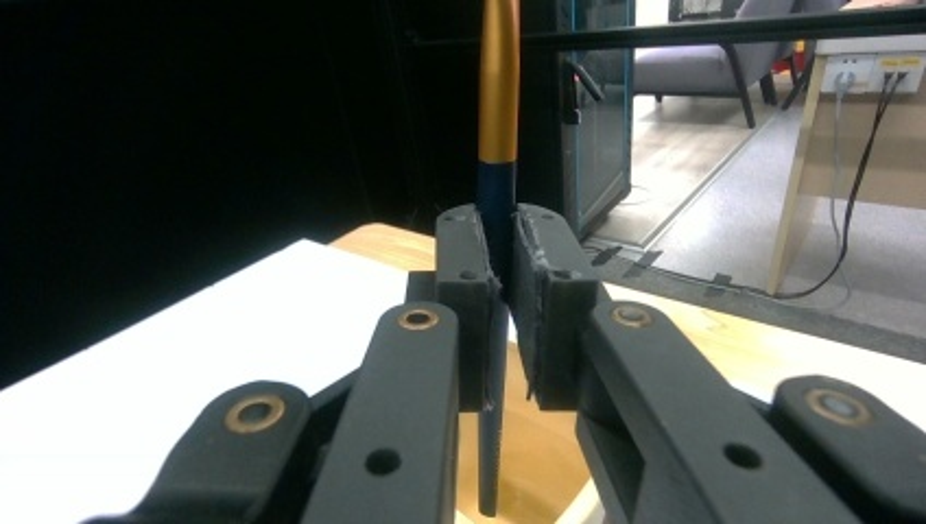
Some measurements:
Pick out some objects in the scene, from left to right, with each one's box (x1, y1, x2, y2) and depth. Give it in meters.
1. white paper sheet: [0, 240, 406, 524], 0.355 m
2. wooden desk: [332, 225, 926, 524], 0.268 m
3. gray armchair: [633, 0, 795, 129], 2.721 m
4. wooden desk: [767, 0, 926, 293], 1.073 m
5. white power socket: [821, 55, 876, 94], 1.054 m

